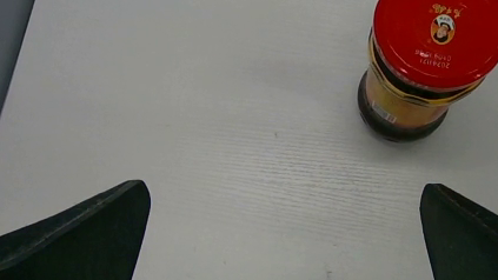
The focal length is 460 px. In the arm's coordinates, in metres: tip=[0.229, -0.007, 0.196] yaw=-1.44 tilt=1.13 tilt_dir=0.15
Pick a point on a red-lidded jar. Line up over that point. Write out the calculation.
Red-lidded jar: pixel (435, 32)
Spot straight below the gripper: (304, 226)
Offset right in the image ≈ 0.066 m
Offset up in the image ≈ 0.082 m
Image right, in the arm's axes = (cos(yaw), sin(yaw)) = (cos(-1.44), sin(-1.44)) = (0.130, -0.991)
Image up, in the arm's axes = (-sin(yaw), cos(yaw)) = (0.991, 0.130)
Move = offset right × image right + offset up × image up = 0.066 × (0.130, -0.991) + 0.082 × (0.991, 0.130) = (0.090, -0.055) m
Goal = tip + move = (0.229, -0.007) + (0.090, -0.055) = (0.319, -0.062) m
Length of the move = √(0.090² + (-0.055)²) = 0.105 m
Lined up already (within 0.02 m)? 0.105 ≥ 0.02, so no
